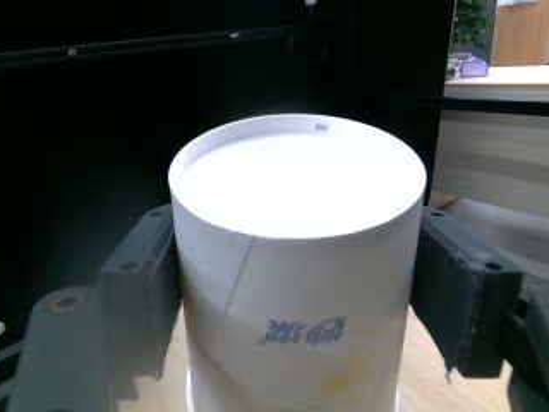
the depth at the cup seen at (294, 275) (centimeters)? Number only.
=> 6.6
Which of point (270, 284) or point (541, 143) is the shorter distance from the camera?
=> point (270, 284)
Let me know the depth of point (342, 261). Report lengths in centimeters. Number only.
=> 6.6
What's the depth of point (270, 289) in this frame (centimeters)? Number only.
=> 6.7
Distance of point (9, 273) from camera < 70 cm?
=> Nope
